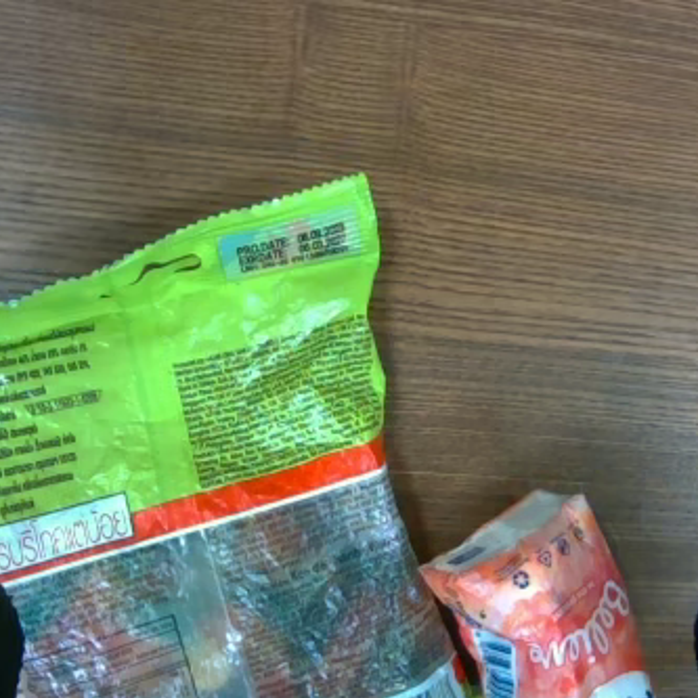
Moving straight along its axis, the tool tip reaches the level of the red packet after 7.0 centimetres.
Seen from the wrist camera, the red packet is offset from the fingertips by 4.7 centimetres to the right.
